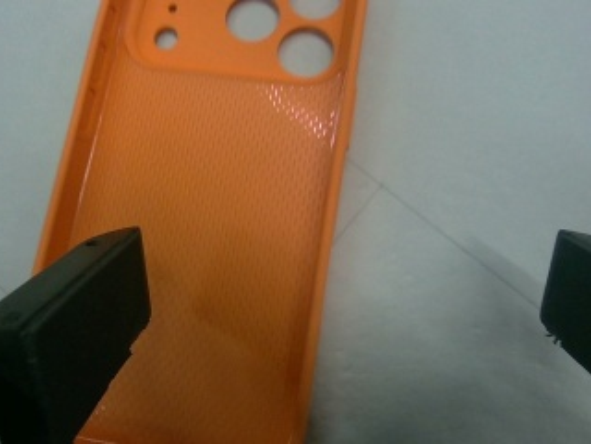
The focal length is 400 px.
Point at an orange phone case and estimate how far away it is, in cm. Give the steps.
Location: (207, 143)
Endpoints: (51, 195), (331, 237)
Size in the image = sqrt((331 - 51)^2 + (237 - 195)^2) = 283 px
Physical size ≈ 7.8 cm
Depth = focal length * physical size / size in the image = 400 * 7.8 / 283 = 11.0 cm
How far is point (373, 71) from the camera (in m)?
0.121
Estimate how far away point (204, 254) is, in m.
0.113
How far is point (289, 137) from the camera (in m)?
0.117
